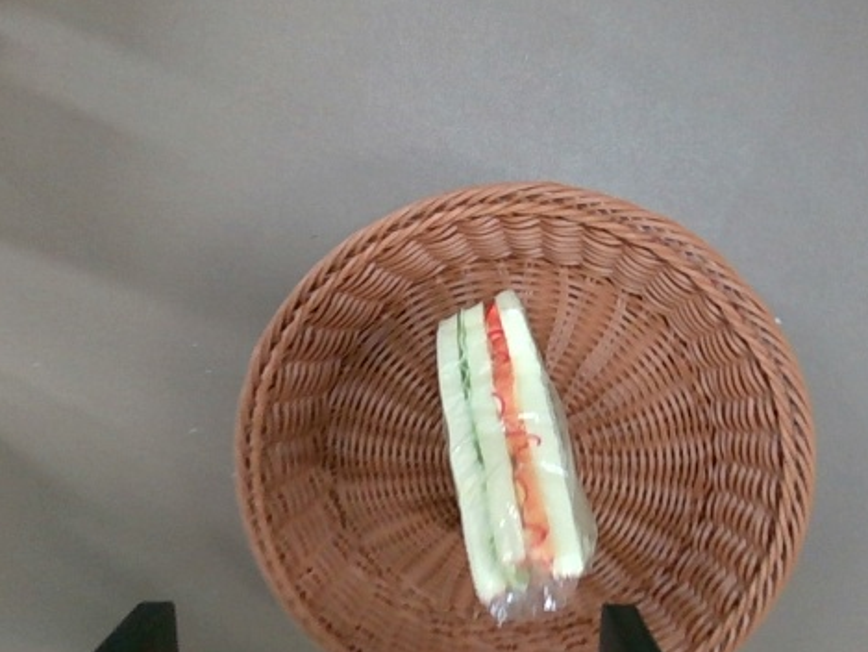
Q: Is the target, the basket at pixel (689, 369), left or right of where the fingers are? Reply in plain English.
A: Right for the basket at pixel (689, 369).
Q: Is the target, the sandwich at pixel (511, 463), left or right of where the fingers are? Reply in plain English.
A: Right for the sandwich at pixel (511, 463).
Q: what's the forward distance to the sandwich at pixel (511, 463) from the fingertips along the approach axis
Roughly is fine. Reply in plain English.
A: That'd be 6 in.
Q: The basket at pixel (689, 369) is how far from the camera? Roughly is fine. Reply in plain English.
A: Around 15 in.
